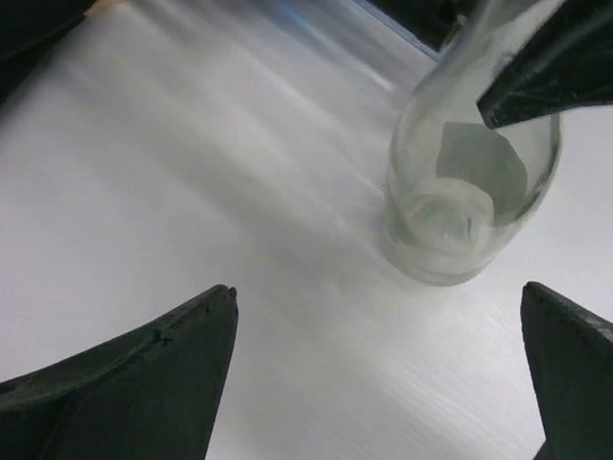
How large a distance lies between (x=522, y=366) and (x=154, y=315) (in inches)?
10.44

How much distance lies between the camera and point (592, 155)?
1.264ft

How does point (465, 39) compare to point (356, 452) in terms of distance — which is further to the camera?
point (356, 452)

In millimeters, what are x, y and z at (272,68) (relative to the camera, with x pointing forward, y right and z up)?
(405, -26, 131)

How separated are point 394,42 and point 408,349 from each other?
0.838 ft

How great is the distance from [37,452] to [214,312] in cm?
6.5

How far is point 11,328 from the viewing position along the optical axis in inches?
13.92

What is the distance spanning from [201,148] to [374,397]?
22.3 cm

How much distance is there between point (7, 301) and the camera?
35.8 centimetres

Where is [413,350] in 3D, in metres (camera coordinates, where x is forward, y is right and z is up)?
(0.345, 0.077, -0.087)

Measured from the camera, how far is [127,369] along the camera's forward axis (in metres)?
0.09

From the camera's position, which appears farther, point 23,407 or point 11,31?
point 11,31

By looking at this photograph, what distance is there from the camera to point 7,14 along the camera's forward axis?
1.070ft

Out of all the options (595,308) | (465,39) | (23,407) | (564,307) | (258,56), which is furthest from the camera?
(258,56)

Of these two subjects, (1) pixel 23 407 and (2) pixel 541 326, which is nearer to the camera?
(1) pixel 23 407

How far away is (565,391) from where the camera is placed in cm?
10.4

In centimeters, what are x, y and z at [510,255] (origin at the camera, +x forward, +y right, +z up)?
(36.2, 15.9, -2.0)

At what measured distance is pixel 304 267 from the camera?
0.36 metres

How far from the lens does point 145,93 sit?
1.307 feet

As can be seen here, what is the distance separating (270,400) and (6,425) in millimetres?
290

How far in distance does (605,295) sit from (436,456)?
0.18 metres

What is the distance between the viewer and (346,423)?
0.33 meters

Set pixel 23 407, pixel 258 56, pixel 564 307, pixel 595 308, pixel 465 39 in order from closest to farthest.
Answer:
pixel 23 407 < pixel 564 307 < pixel 465 39 < pixel 595 308 < pixel 258 56
